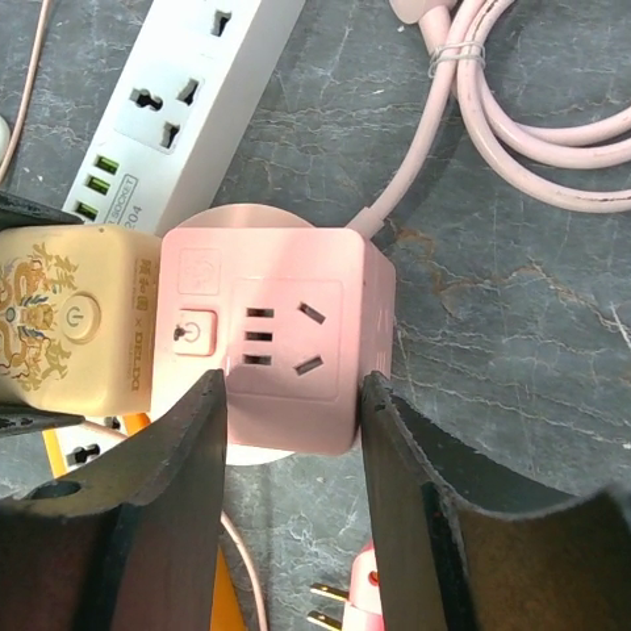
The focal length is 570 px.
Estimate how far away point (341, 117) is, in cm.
24.0
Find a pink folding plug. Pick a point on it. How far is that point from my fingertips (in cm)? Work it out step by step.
Where the fingertips would meet: at (297, 381), depth ≈ 15.0 cm
Pink folding plug: at (276, 295), depth ≈ 14.8 cm
Forward = object depth - fingertip depth = 14.8 - 15.0 = -0.2 cm
Right of the fingertips ≈ -0.5 cm
Down from the fingertips ≈ -2.3 cm
Straight-line distance = √(forward² + right² + down²) = √((-0.2)² + (-0.5)² + (-2.3)²) = 2.4 cm
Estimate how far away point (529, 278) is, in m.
0.213
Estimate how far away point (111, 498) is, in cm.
7.0
